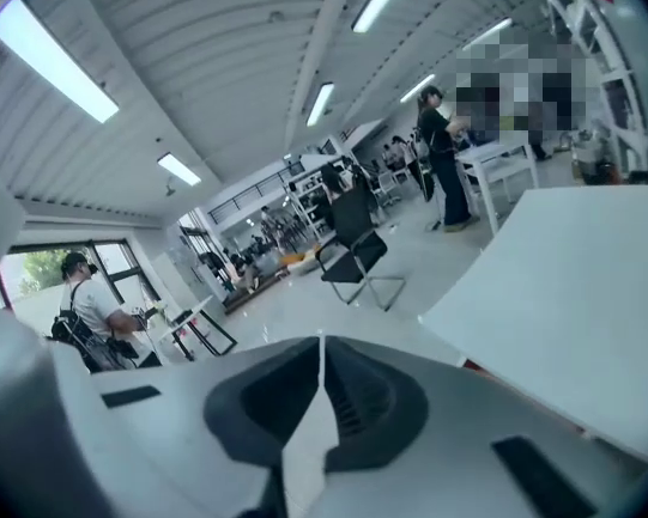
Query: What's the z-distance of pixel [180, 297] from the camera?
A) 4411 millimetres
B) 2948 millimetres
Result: B
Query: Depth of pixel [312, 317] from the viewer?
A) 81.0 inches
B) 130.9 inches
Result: A
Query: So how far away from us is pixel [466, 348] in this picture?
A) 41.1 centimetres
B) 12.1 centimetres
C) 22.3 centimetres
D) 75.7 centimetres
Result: C
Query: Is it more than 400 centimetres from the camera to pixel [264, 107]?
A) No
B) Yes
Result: A
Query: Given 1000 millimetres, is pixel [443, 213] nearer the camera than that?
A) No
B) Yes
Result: A
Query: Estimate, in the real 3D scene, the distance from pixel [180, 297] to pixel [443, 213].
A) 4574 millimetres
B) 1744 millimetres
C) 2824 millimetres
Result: A
